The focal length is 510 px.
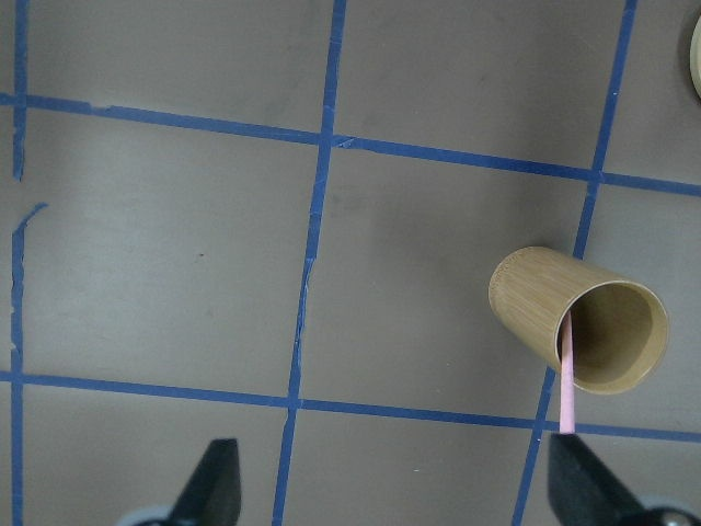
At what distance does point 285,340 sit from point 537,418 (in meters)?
0.255

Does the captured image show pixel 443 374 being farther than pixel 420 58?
Yes

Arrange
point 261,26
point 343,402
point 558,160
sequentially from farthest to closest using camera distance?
point 343,402 → point 558,160 → point 261,26

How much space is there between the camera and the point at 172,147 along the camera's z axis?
1.372 feet

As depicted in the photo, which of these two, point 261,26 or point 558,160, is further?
point 558,160

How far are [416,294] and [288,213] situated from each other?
5.32 inches

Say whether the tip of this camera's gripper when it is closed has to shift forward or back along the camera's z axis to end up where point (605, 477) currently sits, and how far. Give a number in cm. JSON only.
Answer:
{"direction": "back", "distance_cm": 4.1}

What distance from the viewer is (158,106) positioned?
0.411 metres

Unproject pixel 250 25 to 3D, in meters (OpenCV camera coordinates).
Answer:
(-0.085, -0.186, 0.403)

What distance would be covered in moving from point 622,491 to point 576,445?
2.2cm

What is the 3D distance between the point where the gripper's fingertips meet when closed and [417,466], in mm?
365

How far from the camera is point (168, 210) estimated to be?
0.428m

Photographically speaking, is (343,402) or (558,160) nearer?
(558,160)

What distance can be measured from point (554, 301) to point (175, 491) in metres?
0.388

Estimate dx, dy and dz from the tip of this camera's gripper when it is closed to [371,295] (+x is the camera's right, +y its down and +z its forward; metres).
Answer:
(0.003, -0.028, 0.295)

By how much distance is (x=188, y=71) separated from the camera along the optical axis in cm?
40.7

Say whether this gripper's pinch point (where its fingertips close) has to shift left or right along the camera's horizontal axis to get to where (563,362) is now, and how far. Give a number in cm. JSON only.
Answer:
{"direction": "right", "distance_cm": 12.8}

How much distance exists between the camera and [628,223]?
1.497 ft

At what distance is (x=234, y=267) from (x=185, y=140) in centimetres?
11.4

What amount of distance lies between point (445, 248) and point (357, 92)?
153 mm

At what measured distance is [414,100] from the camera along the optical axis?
42.3 cm

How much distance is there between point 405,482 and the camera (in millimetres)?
496

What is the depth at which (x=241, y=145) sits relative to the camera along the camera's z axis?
1.382 feet

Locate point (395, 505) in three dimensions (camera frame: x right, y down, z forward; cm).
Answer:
(3.9, 24.3, 50.0)

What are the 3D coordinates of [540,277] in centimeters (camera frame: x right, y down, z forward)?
(13.8, 1.4, 37.9)

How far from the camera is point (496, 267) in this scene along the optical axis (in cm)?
45.5

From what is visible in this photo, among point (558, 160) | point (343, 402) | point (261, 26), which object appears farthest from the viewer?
point (343, 402)
